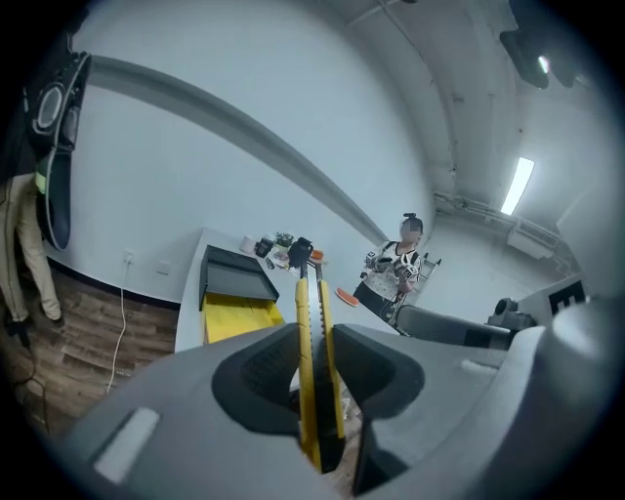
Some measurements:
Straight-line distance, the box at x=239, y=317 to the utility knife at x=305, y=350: 33 cm.
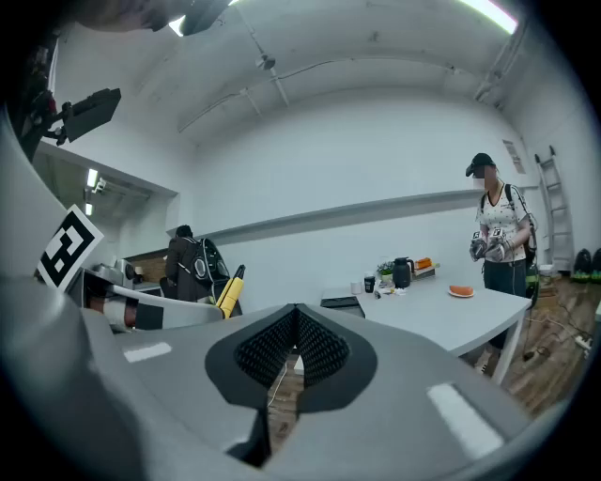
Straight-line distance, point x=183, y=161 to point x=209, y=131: 69 cm.
